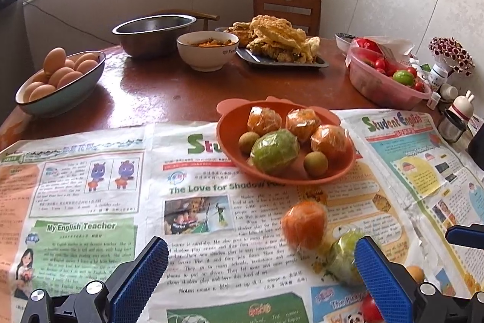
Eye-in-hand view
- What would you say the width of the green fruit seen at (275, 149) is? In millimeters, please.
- roughly 49 millimeters
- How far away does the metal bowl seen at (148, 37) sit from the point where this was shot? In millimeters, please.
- 343 millimeters.
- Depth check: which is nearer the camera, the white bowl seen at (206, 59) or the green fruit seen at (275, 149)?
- The green fruit is nearer the lens.
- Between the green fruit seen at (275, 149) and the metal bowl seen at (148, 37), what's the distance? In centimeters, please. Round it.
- roughly 36 centimeters
